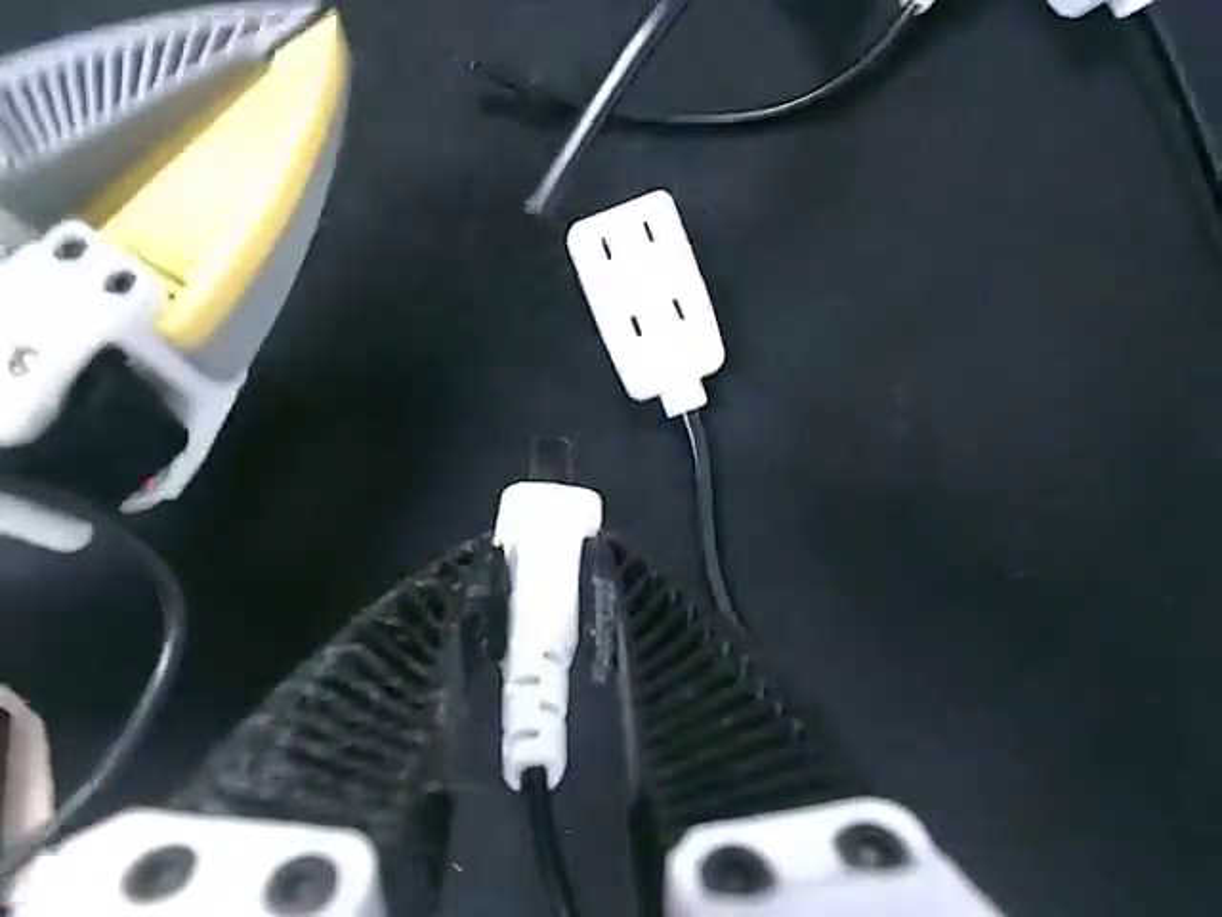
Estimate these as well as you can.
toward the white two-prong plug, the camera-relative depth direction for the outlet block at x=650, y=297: closer
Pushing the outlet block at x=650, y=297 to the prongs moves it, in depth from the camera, closer
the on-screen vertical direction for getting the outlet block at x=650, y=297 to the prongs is down
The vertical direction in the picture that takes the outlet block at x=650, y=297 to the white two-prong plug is down.
